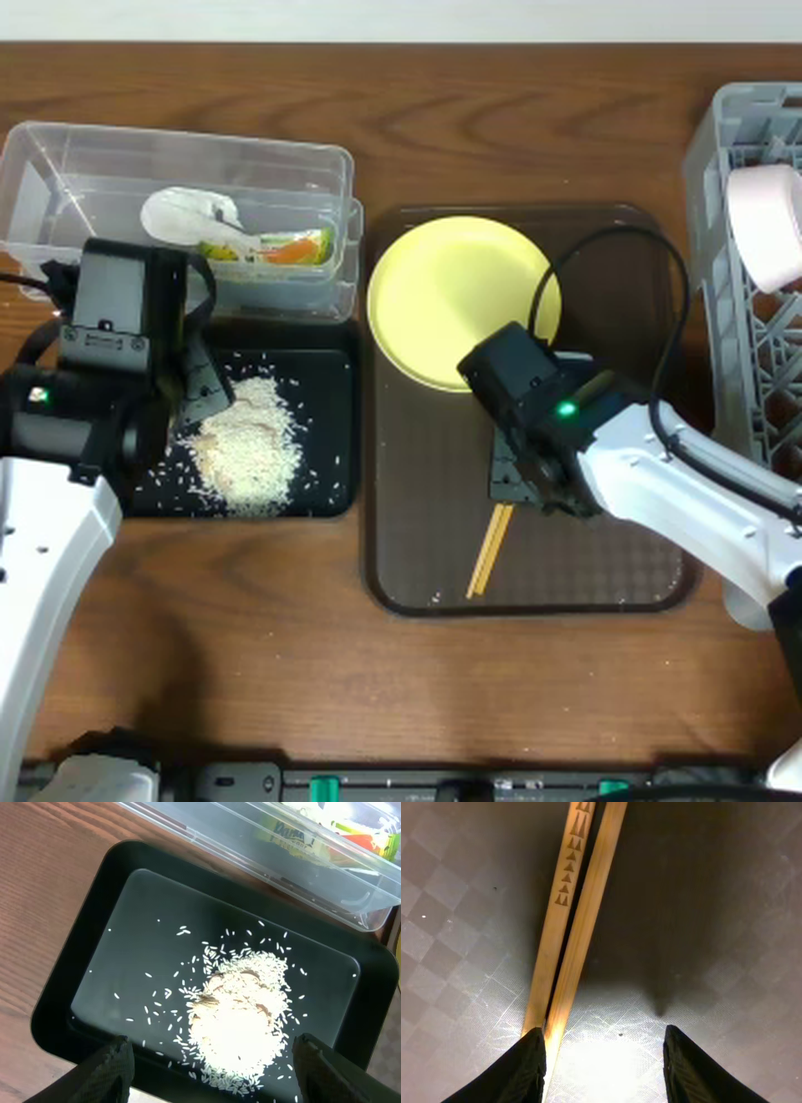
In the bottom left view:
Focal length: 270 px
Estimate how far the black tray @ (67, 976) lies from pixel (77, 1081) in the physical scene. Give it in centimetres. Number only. 21.2
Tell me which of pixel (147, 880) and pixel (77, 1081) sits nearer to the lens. pixel (77, 1081)
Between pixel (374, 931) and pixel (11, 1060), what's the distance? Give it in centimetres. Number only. 37.1
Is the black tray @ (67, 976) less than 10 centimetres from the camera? No.
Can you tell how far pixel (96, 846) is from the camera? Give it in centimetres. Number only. 26.9
